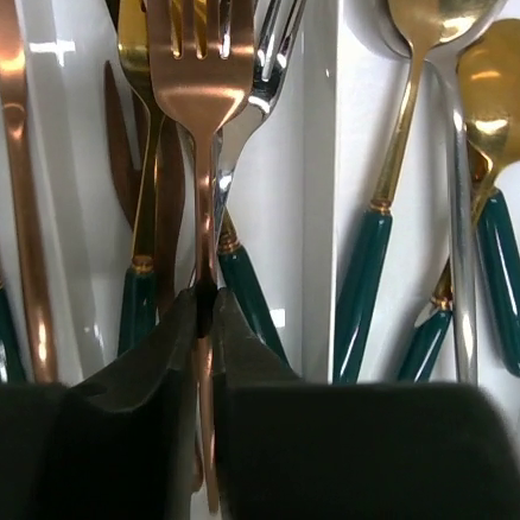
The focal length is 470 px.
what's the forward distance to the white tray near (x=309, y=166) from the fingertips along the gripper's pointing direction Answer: 4.0 cm.
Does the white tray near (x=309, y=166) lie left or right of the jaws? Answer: It's right for the white tray near (x=309, y=166).
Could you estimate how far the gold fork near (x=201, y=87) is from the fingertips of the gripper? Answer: About 6.5 cm straight-line.
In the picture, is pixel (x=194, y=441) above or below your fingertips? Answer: Pixel (x=194, y=441) appears below the fingertips in the picture.
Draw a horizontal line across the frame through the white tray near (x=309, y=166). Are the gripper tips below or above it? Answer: In the frame, the gripper tips are below the white tray near (x=309, y=166).
